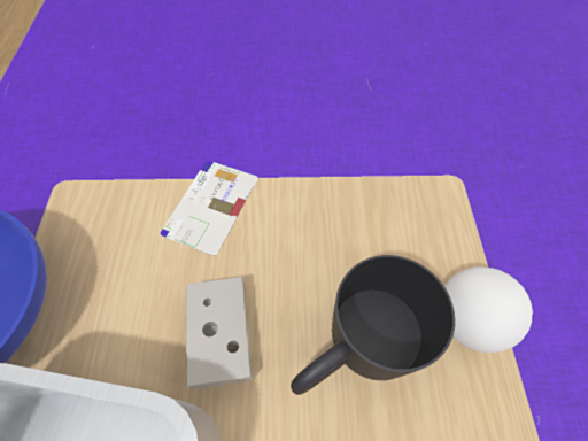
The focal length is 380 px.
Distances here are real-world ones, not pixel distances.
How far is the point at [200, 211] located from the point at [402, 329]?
Roughly 19.1 centimetres.
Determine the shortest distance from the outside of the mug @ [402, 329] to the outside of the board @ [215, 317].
Roughly 2.9 centimetres.
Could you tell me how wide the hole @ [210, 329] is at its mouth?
Roughly 1.1 centimetres.
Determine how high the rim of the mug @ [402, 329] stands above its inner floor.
Roughly 5.6 centimetres.
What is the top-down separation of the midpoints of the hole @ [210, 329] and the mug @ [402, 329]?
Roughly 11.9 centimetres.
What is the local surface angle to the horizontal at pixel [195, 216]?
Roughly 0°.
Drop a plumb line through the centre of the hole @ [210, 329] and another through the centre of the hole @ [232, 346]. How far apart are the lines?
Roughly 2.0 centimetres.
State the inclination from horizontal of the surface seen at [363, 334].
Roughly 0°.
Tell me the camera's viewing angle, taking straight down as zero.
Roughly 30°.
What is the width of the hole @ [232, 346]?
Roughly 0.8 centimetres.
